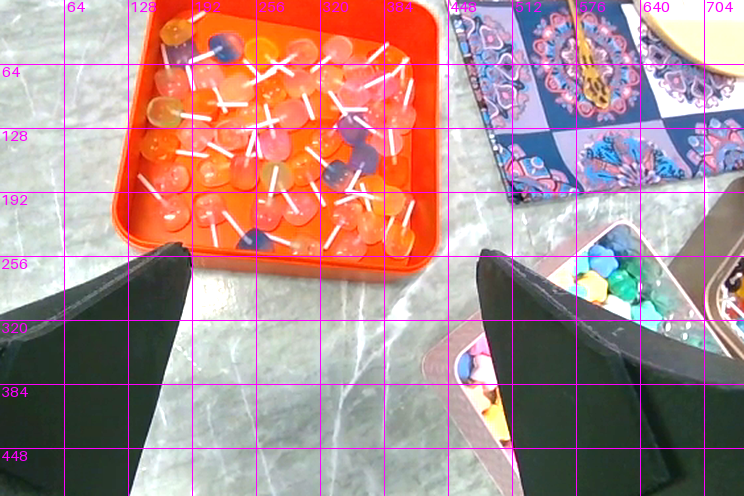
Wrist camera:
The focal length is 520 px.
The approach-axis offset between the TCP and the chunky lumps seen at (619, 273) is 117 mm.
